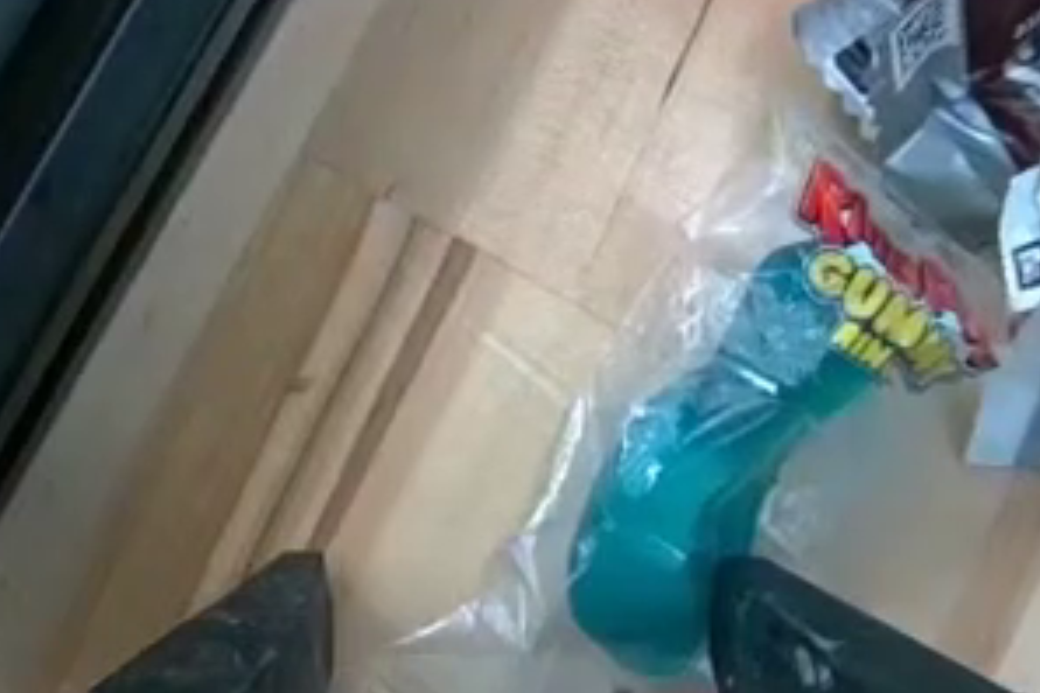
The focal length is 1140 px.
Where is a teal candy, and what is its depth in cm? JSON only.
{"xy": [709, 439], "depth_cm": 10.3}
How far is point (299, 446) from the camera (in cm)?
10.6
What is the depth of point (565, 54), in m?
0.11
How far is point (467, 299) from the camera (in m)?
0.11
